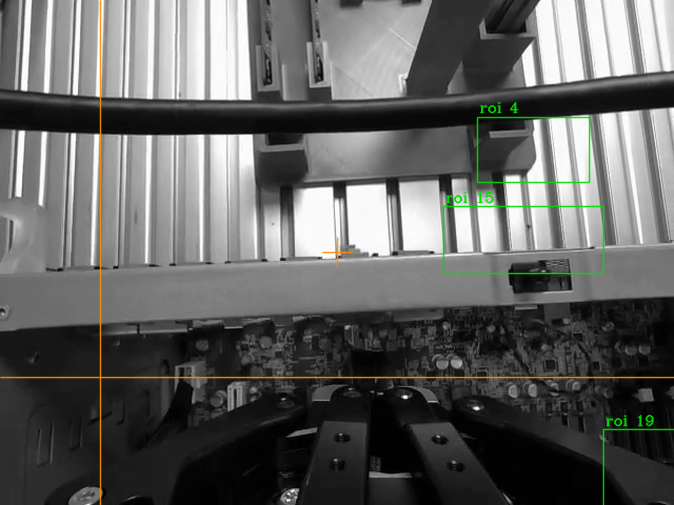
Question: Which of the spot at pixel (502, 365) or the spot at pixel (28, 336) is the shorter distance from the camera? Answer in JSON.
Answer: {"value": "spot at pixel (28, 336)"}

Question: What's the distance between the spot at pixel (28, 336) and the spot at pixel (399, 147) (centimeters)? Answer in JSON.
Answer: {"value_cm": 25.0}

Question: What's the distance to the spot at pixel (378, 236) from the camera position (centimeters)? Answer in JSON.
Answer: {"value_cm": 30.3}

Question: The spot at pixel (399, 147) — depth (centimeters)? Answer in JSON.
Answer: {"value_cm": 30.6}

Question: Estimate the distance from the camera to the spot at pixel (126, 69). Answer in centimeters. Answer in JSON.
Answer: {"value_cm": 31.7}

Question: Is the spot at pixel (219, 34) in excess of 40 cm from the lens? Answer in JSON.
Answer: {"value": false}

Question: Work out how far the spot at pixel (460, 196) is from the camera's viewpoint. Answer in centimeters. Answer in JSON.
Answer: {"value_cm": 30.9}

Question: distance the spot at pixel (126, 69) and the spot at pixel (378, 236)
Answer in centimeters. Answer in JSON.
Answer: {"value_cm": 23.2}

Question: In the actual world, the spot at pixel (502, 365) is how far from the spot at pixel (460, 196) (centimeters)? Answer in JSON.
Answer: {"value_cm": 12.4}

